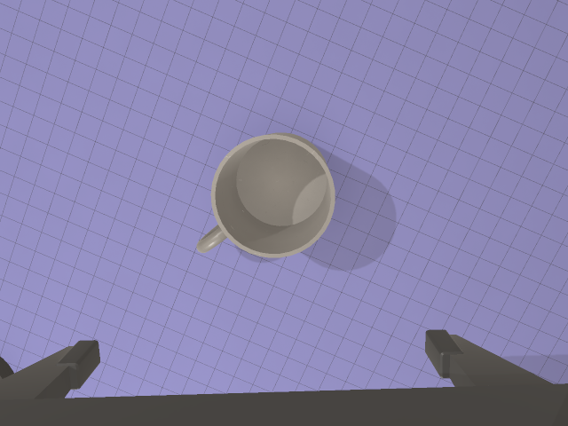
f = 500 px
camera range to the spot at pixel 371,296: 466 millimetres
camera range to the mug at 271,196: 451 millimetres
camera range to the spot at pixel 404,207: 450 millimetres
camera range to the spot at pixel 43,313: 487 millimetres
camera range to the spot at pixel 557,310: 459 millimetres
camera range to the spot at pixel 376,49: 428 millimetres
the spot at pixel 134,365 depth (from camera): 492 millimetres
